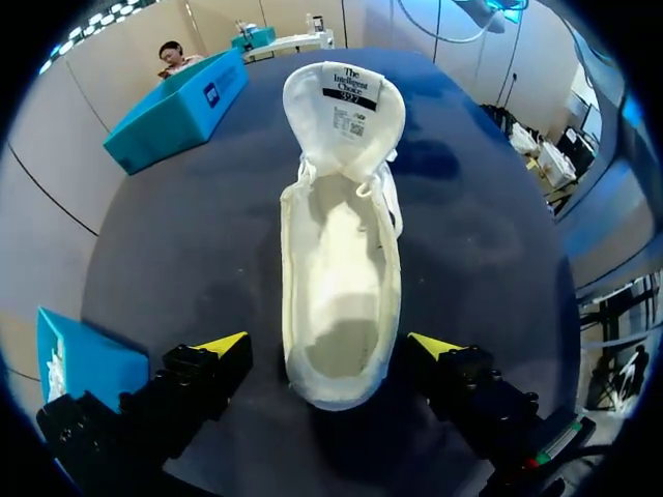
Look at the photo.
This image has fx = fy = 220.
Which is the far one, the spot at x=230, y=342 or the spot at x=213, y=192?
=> The spot at x=213, y=192.
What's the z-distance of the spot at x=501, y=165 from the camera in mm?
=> 275 mm.
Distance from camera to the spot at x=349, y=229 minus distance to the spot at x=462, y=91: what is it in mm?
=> -169 mm.
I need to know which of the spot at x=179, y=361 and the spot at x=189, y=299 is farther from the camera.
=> The spot at x=189, y=299.
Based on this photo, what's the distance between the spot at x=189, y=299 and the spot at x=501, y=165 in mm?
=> 528 mm.
